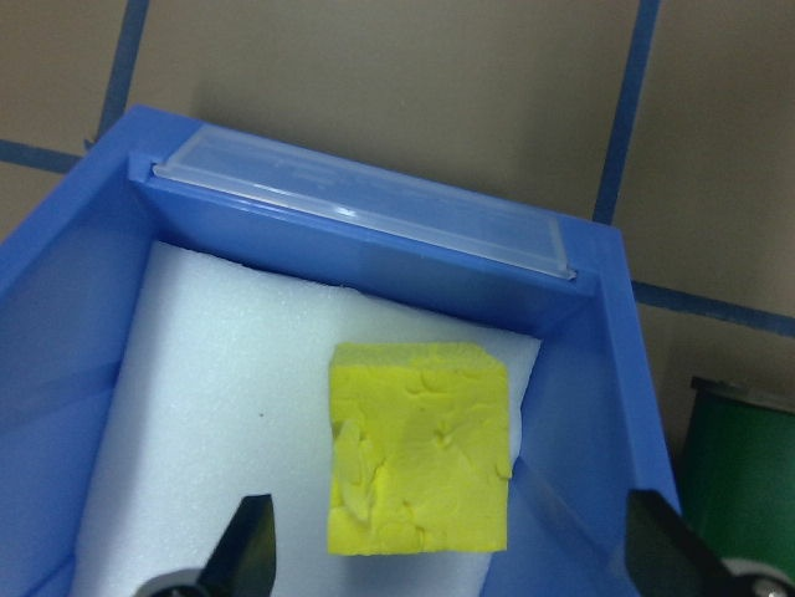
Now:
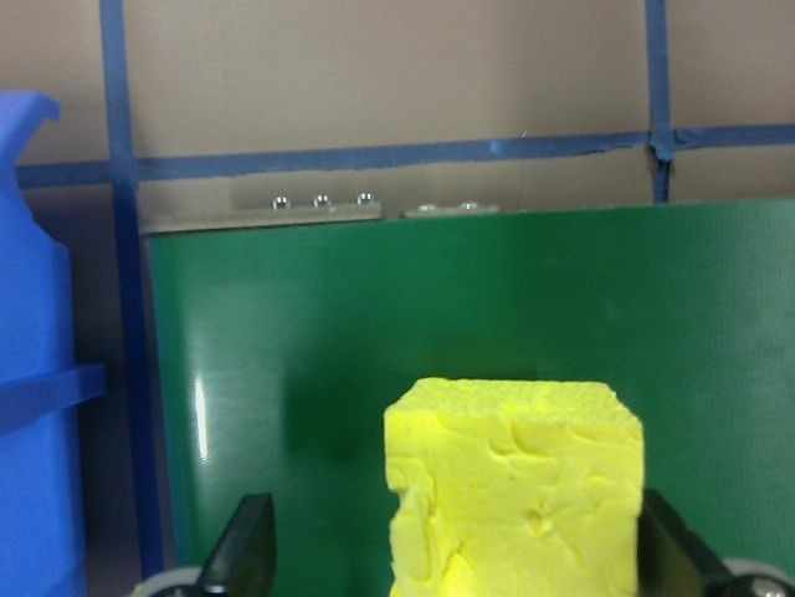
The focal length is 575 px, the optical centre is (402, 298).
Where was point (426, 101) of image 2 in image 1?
out of view
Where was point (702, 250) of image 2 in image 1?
out of view
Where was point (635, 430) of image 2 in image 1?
moved
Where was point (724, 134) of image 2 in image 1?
out of view
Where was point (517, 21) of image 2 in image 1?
out of view
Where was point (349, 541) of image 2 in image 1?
out of view
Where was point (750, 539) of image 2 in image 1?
out of view
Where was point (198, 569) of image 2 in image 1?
on the gripper
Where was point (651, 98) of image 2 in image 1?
out of view
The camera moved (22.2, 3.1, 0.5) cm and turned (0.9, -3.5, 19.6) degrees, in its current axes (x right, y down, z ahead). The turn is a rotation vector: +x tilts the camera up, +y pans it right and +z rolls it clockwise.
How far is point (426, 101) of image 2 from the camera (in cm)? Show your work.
In image 1: out of view, so can't triangulate
Estimated depth ≈ 25.7 cm
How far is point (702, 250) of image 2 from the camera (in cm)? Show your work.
In image 1: out of view, so can't triangulate
Estimated depth ≈ 19.3 cm
